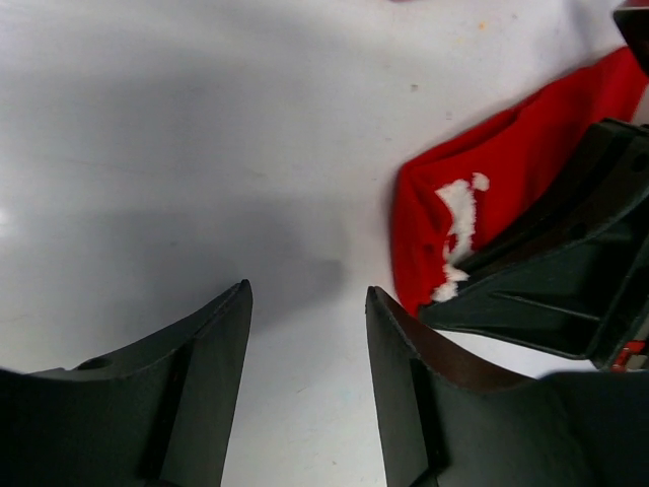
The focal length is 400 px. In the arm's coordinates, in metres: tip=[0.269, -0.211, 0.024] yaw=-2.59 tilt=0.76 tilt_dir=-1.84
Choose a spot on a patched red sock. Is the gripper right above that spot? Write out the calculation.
Patched red sock: pixel (462, 190)
Where the gripper would land: (286, 277)
Gap right in the image ~ 0.082 m
Gap up in the image ~ 0.028 m
Image right, in the arm's axes = (cos(yaw), sin(yaw)) = (cos(-2.59), sin(-2.59)) = (-0.852, -0.524)
Image up, in the arm's axes = (-sin(yaw), cos(yaw)) = (0.524, -0.852)
Move = gap right * image right + gap up * image up = 0.082 * (-0.852, -0.524) + 0.028 * (0.524, -0.852) = (-0.055, -0.067) m
Target = tip + move = (0.269, -0.211) + (-0.055, -0.067) = (0.214, -0.278) m
Distance to move = sqrt((-0.055)**2 + (-0.067)**2) = 0.087 m
Lined up (within 0.02 m)? 0.087 >= 0.02, so no
